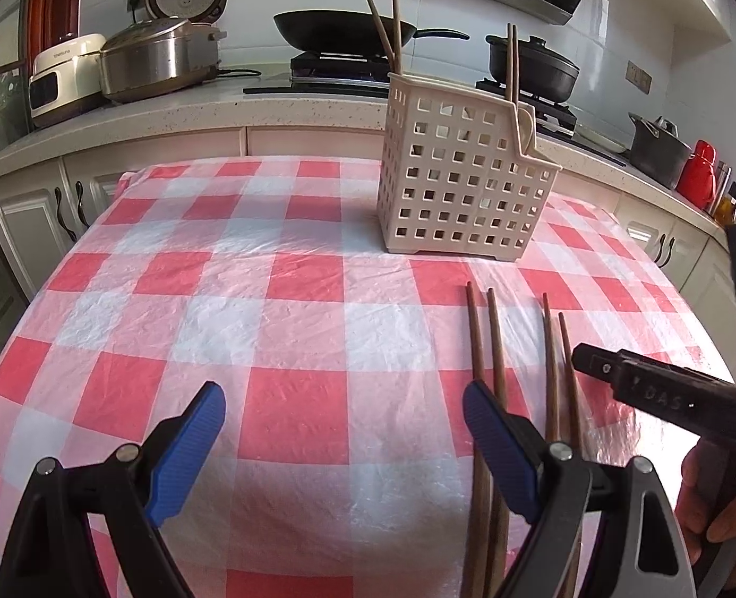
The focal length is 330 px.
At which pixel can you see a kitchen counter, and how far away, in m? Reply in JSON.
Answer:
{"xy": [187, 113], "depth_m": 0.359}

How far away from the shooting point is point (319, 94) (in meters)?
0.42

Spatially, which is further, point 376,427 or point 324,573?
point 376,427

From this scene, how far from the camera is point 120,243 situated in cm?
25.4

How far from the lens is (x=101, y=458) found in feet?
0.39

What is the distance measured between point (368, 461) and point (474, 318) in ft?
0.43

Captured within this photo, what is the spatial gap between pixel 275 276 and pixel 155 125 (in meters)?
0.36

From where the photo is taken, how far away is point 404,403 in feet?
0.58

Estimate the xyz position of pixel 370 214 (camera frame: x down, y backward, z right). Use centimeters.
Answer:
(-8.8, -33.5, 0.3)

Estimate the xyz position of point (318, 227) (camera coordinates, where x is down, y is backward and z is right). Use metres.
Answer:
(-0.068, -0.304, -0.047)

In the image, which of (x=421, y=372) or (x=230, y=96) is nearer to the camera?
(x=421, y=372)

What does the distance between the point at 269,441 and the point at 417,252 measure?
0.20 metres

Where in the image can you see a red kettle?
(696, 172)

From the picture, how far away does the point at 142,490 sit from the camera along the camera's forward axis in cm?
5.7

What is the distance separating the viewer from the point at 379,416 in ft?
0.56

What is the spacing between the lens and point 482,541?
0.394 feet

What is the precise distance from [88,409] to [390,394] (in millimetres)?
185

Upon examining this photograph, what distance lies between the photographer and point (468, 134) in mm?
214

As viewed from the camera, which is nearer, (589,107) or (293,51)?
(293,51)
